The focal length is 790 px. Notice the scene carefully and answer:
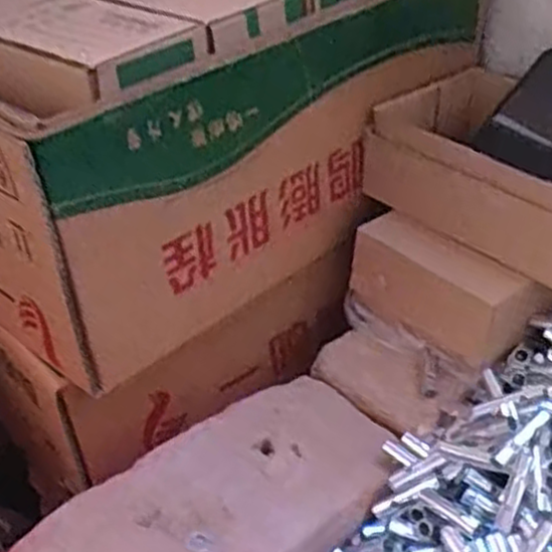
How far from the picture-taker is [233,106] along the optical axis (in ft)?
1.553

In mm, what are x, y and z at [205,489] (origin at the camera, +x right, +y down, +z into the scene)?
(-42, 126, 459)

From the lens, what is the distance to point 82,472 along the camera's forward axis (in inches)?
20.97

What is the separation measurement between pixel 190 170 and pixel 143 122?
0.161 ft

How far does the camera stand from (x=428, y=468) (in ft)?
1.485

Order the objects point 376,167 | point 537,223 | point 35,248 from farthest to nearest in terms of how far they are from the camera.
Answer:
point 376,167
point 537,223
point 35,248

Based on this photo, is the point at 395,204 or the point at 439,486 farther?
the point at 395,204

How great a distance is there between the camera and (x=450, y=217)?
1.795 feet

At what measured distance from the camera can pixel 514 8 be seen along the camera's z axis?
2.044 feet

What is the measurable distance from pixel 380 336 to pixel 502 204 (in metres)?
0.132

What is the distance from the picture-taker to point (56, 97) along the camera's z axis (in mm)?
423

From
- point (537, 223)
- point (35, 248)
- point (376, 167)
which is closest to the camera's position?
point (35, 248)

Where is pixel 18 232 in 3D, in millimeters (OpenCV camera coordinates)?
(-143, -24, 442)

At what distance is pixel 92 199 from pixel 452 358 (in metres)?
0.265

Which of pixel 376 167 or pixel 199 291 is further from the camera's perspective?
pixel 376 167

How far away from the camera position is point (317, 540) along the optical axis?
44.2cm

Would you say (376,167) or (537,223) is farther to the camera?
(376,167)

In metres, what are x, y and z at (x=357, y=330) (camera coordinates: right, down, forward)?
(0.060, 0.040, 0.578)

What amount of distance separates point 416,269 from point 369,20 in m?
0.166

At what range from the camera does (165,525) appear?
0.439 metres

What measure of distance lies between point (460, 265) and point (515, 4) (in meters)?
0.232

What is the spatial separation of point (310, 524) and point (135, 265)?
18.0 centimetres

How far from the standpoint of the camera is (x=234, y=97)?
47.0 centimetres
